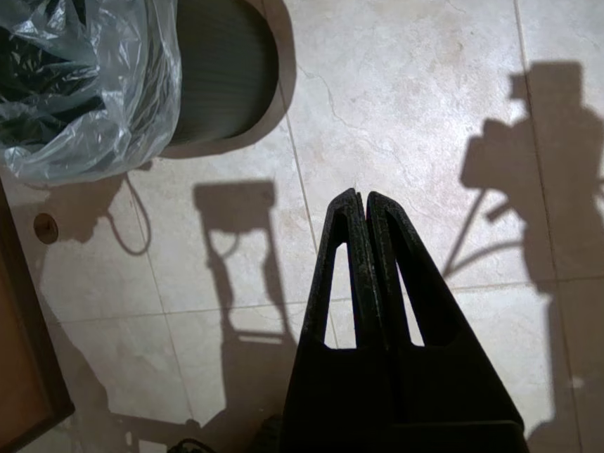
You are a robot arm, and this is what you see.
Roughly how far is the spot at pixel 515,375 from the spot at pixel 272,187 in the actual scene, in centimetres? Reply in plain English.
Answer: About 41.4 centimetres apart.
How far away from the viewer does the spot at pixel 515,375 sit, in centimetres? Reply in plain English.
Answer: 57.2 centimetres from the camera.
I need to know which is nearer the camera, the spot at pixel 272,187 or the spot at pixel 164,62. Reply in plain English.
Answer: The spot at pixel 164,62 is closer to the camera.
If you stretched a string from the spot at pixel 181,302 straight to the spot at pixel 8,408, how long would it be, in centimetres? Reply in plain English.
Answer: Around 40.4 centimetres, point to point.
